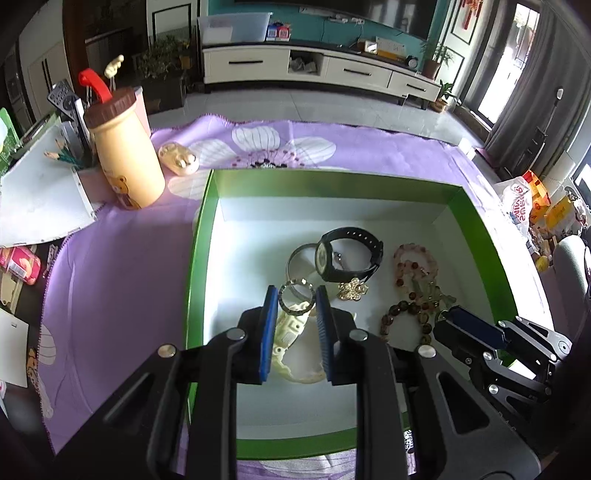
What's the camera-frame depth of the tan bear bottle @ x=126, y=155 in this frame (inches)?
Roughly 6.9 in.

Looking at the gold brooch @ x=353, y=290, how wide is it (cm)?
I'd put it at 2.6 cm.

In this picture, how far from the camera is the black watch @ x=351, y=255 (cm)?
22.8 cm.

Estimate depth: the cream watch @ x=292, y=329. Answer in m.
The cream watch @ x=292, y=329 sits about 0.143 m away.

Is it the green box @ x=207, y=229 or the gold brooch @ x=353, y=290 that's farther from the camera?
The gold brooch lies farther out.

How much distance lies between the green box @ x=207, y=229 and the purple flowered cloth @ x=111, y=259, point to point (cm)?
Estimated: 14.2 cm.

